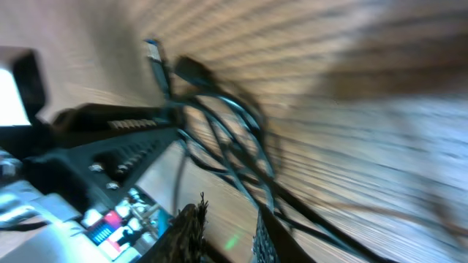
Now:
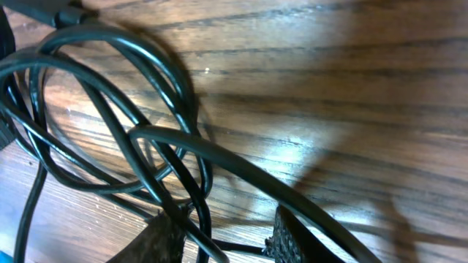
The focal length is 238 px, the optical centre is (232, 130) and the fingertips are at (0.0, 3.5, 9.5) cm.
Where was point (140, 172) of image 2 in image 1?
[231, 169]
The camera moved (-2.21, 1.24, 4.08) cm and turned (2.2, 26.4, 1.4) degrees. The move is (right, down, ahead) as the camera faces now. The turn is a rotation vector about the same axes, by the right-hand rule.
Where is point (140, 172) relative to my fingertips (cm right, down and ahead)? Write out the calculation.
In image 1: (231, 169)
Lens distortion: too large to triangulate
Depth: about 7.7 cm
Right of the camera = (x - centre x) * depth / focal length = (140 - 232) * 7.7 / 238 = -3.0 cm
Down from the camera = (y - centre y) * depth / focal length = (172 - 130) * 7.7 / 238 = 1.4 cm
Offset = (right, down, depth) - fingertips = (-3.0, 1.4, 7.7) - (0.0, 3.5, 9.5) = (-3.0, -2.1, -1.8) cm
Would the fingertips close on that exact spot? no
